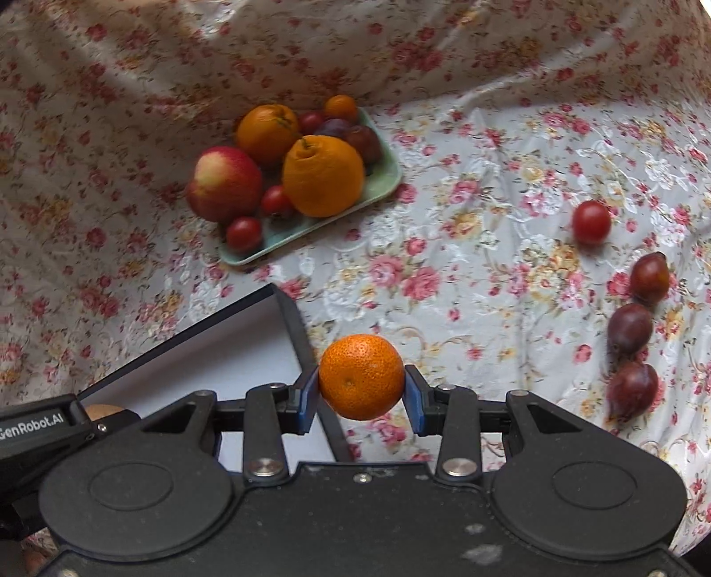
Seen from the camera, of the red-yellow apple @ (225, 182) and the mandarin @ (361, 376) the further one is the red-yellow apple.
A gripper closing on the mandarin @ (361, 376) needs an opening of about 33 millimeters.
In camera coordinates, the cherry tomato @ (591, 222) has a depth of 194 millimeters.
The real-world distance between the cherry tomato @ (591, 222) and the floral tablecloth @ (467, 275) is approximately 103 millimeters.
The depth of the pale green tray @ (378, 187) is 279 millimeters.
